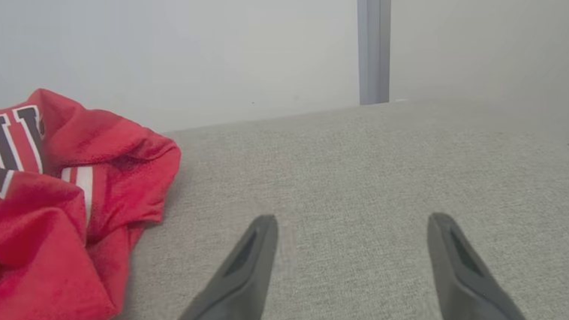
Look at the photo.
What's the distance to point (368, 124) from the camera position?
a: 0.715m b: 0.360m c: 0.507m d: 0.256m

b

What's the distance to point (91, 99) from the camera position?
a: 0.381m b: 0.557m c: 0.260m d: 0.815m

b

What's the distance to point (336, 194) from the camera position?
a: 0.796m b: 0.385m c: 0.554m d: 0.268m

d

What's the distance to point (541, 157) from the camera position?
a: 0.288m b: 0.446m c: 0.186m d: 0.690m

a

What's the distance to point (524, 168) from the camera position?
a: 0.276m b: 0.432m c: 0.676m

a

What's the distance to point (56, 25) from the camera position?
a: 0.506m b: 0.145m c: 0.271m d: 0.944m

a

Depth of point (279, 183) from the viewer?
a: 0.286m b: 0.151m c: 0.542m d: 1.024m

a

